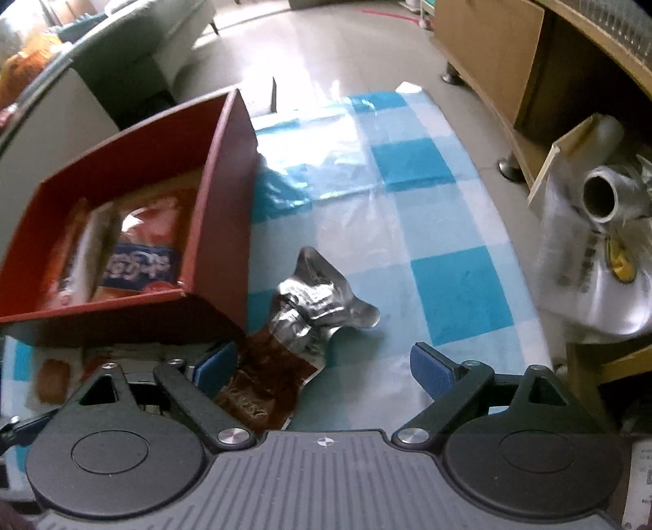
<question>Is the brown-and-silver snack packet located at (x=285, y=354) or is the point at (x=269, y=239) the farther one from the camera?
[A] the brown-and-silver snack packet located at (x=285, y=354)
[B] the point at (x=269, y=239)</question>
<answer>[B] the point at (x=269, y=239)</answer>
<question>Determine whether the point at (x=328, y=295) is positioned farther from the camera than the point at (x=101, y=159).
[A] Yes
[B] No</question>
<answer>[B] No</answer>
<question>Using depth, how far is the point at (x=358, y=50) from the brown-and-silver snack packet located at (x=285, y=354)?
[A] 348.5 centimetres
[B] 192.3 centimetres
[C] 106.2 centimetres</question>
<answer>[C] 106.2 centimetres</answer>
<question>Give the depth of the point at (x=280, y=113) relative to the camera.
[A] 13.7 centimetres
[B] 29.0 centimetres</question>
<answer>[B] 29.0 centimetres</answer>
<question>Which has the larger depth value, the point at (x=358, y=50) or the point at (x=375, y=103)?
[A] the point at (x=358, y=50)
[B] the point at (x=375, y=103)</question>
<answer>[A] the point at (x=358, y=50)</answer>
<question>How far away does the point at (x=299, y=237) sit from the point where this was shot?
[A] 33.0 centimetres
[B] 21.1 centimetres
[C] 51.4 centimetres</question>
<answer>[B] 21.1 centimetres</answer>
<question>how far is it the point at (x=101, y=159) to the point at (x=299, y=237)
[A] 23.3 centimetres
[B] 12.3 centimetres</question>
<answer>[A] 23.3 centimetres</answer>
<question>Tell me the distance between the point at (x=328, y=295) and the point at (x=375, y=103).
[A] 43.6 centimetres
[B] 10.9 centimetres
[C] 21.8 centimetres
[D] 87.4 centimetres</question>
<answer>[C] 21.8 centimetres</answer>
